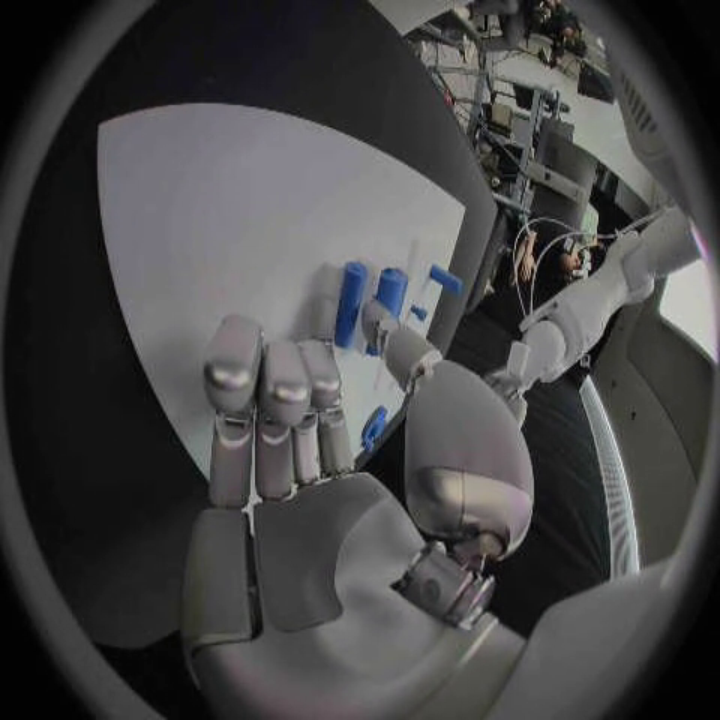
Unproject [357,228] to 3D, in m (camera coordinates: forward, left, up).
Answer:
(0.134, -0.002, 0.076)

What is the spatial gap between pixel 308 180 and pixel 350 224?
4.2 cm

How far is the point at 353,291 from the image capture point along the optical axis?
0.453 ft

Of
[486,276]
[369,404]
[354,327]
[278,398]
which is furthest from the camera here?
[486,276]

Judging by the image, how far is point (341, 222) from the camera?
0.121 meters

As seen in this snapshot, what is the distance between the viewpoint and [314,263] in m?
0.122

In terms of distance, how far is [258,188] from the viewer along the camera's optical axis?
7.6 centimetres

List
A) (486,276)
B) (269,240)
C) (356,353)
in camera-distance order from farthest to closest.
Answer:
1. (486,276)
2. (356,353)
3. (269,240)

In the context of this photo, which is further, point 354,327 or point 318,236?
point 354,327

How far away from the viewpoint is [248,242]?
3.34 inches

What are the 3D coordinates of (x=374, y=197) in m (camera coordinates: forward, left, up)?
(0.130, -0.014, 0.096)

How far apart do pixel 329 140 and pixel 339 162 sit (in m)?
0.013

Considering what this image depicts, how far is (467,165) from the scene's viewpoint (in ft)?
0.730

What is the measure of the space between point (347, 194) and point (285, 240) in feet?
0.159

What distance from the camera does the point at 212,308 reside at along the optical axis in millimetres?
85

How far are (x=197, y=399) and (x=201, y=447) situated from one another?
0.113 ft

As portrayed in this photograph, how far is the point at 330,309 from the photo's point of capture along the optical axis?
15.2 centimetres

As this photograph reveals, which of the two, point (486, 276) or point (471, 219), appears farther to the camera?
point (486, 276)

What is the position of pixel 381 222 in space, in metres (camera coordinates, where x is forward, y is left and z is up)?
(0.149, -0.022, 0.089)

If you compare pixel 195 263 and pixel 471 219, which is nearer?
pixel 195 263

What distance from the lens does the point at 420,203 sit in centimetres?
17.5

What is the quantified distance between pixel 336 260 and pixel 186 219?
0.095 meters

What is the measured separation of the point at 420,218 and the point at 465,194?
16.5 centimetres
